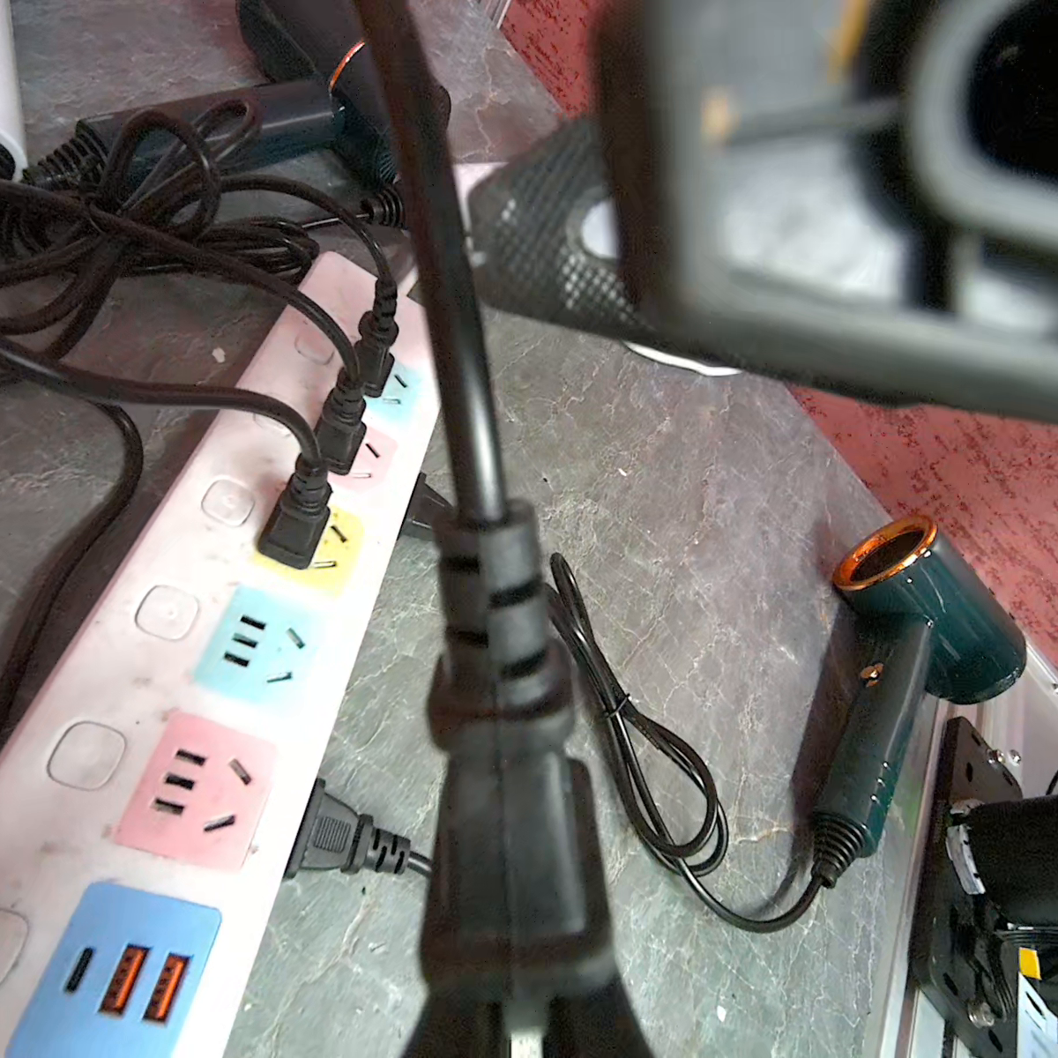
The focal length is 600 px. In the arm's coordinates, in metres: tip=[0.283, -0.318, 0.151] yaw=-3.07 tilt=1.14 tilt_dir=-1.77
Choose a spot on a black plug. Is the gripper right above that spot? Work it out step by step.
Black plug: pixel (339, 843)
Where the gripper would land: (314, 910)
Error right in the image ~ 0.000 m
Error up in the image ~ 0.016 m
Image right, in the arm's axes = (cos(yaw), sin(yaw)) = (cos(-3.07), sin(-3.07)) = (-0.997, -0.072)
Image up, in the arm's axes = (-sin(yaw), cos(yaw)) = (0.072, -0.997)
Move = error right * image right + error up * image up = 0.000 * (-0.997, -0.072) + 0.016 * (0.072, -0.997) = (0.001, -0.016) m
Target = tip + move = (0.283, -0.318) + (0.001, -0.016) = (0.284, -0.334) m
Length of the move = sqrt(0.001**2 + (-0.016)**2) = 0.016 m
Lined up (within 0.02 m)? 0.016 < 0.02, so yes
